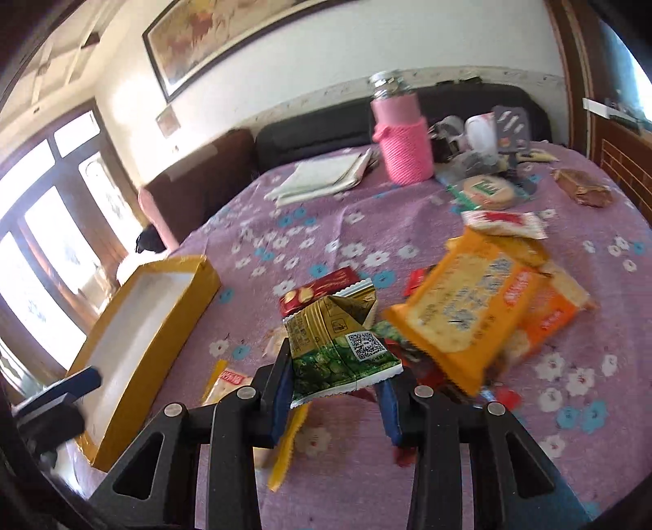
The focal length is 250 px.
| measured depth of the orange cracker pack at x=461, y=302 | 14.7 centimetres |
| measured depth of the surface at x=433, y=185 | 35.1 centimetres |
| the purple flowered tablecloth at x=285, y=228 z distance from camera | 38.1 centimetres |
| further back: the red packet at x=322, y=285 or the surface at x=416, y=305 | the red packet at x=322, y=285 |
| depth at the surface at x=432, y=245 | 25.7 centimetres |
